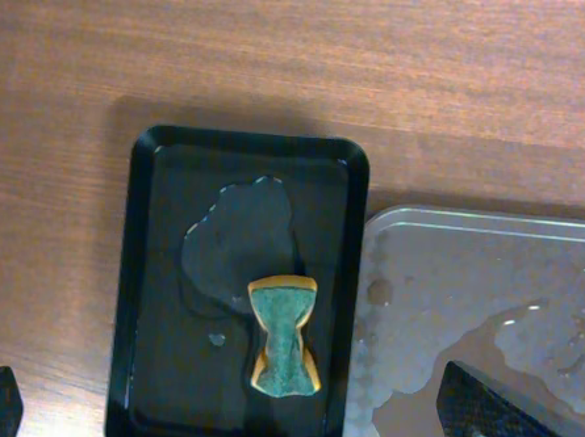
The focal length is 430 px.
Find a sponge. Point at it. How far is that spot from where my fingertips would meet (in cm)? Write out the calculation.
Where the fingertips would meet: at (228, 387), depth ≈ 9.5 cm
Sponge: at (281, 294), depth ≈ 33.5 cm
Forward = object depth − fingertip depth = 33.5 − 9.5 = 24.0 cm
Right of the fingertips ≈ 3.9 cm
Down from the fingertips ≈ 1.1 cm
Straight-line distance = √(forward² + right² + down²) = √(24.0² + 3.9² + 1.1²) = 24.3 cm
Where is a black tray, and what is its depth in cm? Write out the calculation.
Pixel: (192, 420)
Edge pixels: (119, 290), (352, 312)
Size in pixels = √((352 − 119)² + (312 − 290)²) = 234 px
Physical size ≈ 19.5 cm
Distance = focal length × physical size / size in pixels = 430 × 19.5 / 234 = 35.8 cm
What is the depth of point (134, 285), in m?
0.375
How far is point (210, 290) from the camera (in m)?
0.373
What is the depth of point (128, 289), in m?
0.371
